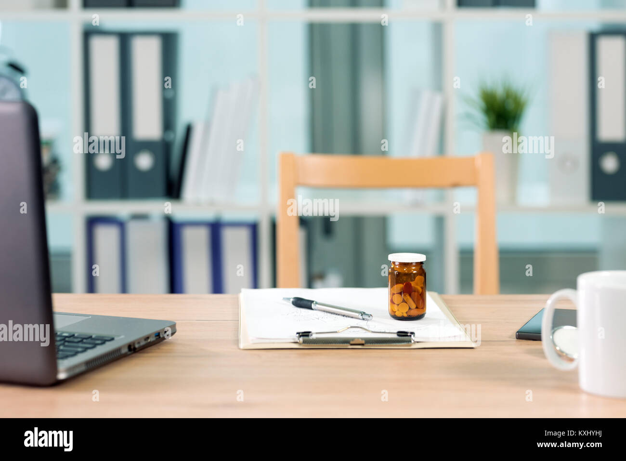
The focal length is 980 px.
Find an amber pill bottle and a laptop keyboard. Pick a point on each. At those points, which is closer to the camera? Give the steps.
Amber pill bottle: at (407, 286), depth ≈ 102.1 cm
Laptop keyboard: at (77, 343), depth ≈ 91.3 cm
Depths: 91.3 < 102.1
Closer to the camera: laptop keyboard
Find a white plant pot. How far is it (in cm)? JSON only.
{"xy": [502, 166], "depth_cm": 201.5}
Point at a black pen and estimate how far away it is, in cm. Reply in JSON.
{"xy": [328, 308], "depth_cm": 105.3}
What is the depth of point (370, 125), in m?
2.319
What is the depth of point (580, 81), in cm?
191.2
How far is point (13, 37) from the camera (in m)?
2.282
